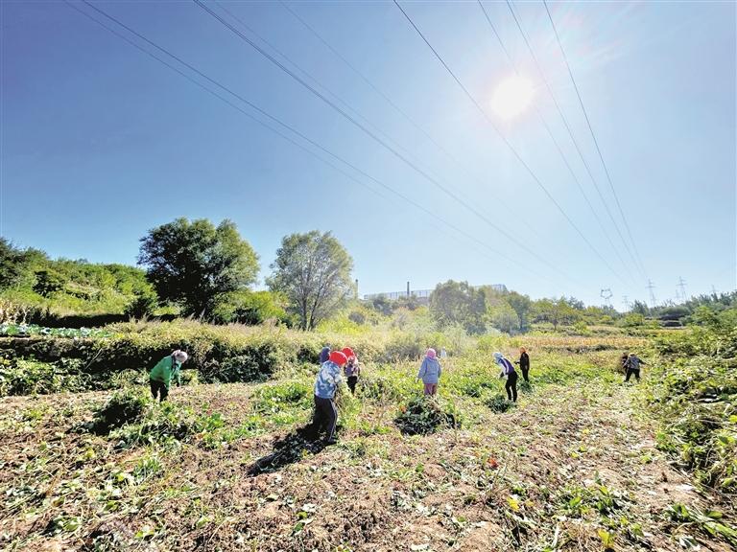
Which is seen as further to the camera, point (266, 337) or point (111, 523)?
point (266, 337)

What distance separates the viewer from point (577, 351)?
28.8 meters

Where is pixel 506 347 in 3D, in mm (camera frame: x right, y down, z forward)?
(11574, 6009, 23797)

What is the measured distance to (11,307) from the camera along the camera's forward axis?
10188mm

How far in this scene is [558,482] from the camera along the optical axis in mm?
4258

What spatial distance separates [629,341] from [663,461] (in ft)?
129

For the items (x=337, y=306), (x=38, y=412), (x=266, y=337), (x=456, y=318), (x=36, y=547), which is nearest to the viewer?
(x=36, y=547)

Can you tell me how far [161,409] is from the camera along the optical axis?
19.5 feet

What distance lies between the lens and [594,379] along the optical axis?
1574 centimetres

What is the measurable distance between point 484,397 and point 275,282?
24.9 m

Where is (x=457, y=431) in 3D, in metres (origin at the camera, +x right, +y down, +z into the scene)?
(2.07, 3.63, 6.59)

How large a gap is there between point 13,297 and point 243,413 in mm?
12499

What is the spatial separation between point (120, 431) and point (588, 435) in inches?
384

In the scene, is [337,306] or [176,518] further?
[337,306]

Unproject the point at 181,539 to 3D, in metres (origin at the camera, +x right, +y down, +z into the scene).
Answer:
(-2.05, 2.89, 3.11)

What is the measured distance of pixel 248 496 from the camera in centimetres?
390

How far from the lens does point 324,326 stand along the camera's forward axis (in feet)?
80.7

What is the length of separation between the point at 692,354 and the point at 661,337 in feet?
17.0

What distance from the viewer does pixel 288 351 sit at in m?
14.3

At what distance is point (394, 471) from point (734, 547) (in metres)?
3.81

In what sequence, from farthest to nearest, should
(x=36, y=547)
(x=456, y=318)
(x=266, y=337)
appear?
(x=456, y=318) > (x=266, y=337) > (x=36, y=547)

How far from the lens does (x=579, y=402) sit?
9.87 meters
